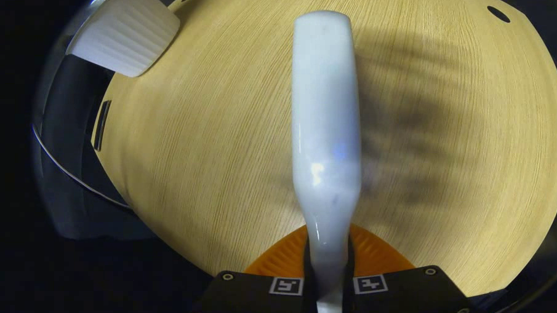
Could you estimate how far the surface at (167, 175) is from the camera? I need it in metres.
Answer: Judging by eye, the surface at (167, 175) is 0.240 meters from the camera.
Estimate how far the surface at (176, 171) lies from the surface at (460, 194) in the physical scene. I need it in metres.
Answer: Going straight from the surface at (460, 194) to the surface at (176, 171) covers 0.320 meters.
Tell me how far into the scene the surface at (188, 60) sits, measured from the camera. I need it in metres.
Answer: The camera is separated from the surface at (188, 60) by 0.238 meters.
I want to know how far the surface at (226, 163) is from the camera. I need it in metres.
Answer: The distance between the lens and the surface at (226, 163) is 0.203 meters.
